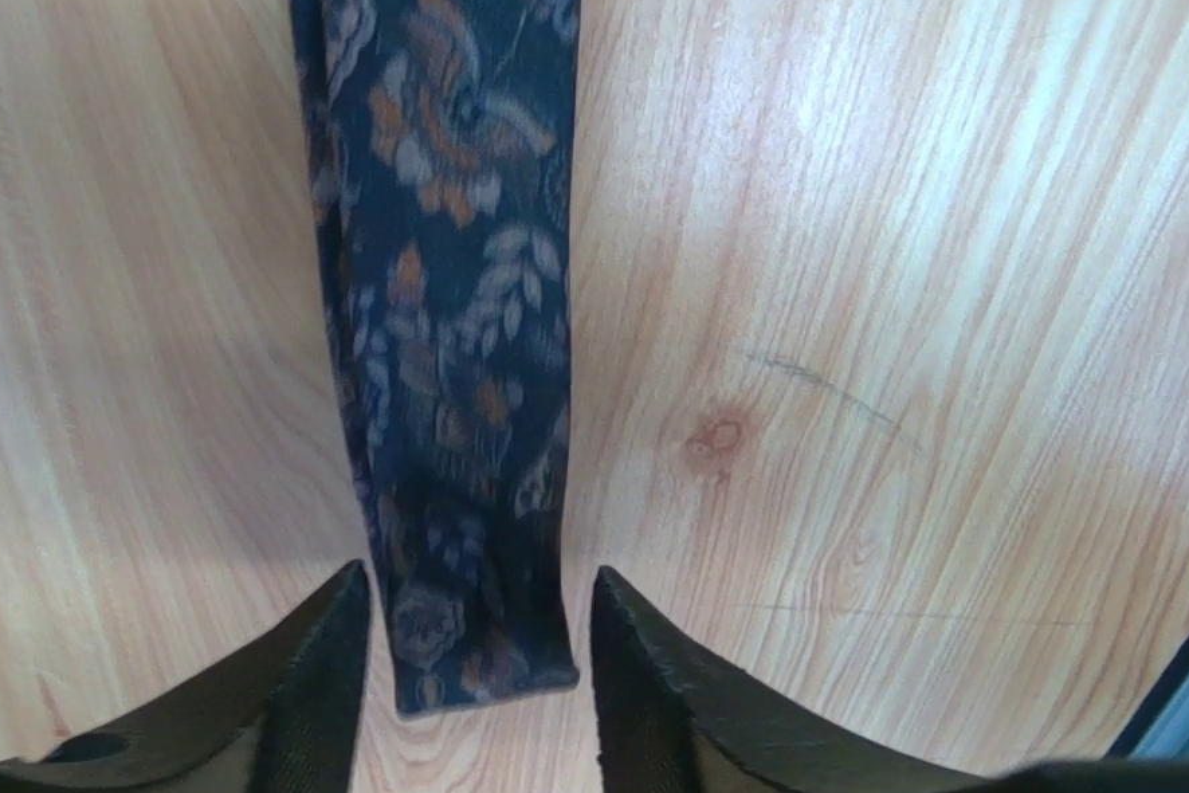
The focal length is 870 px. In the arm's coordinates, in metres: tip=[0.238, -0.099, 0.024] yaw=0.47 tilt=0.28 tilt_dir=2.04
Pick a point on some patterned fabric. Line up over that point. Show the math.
Patterned fabric: at (434, 63)
Where the gripper would land: (480, 590)
Offset right in the picture ≈ -0.007 m
Offset up in the picture ≈ 0.082 m
Picture right, in the arm's axes = (cos(yaw), sin(yaw)) = (cos(0.47), sin(0.47)) = (0.892, 0.453)
Picture up, in the arm's axes = (-sin(yaw), cos(yaw)) = (-0.453, 0.892)
Move = offset right * picture right + offset up * picture up = -0.007 * (0.892, 0.453) + 0.082 * (-0.453, 0.892) = (-0.043, 0.070) m
Target = tip + move = (0.238, -0.099) + (-0.043, 0.070) = (0.195, -0.029) m
Length of the move = sqrt((-0.043)^2 + 0.070^2) = 0.082 m
Lined up before moving (within 0.02 m)? 0.082 >= 0.02, so no
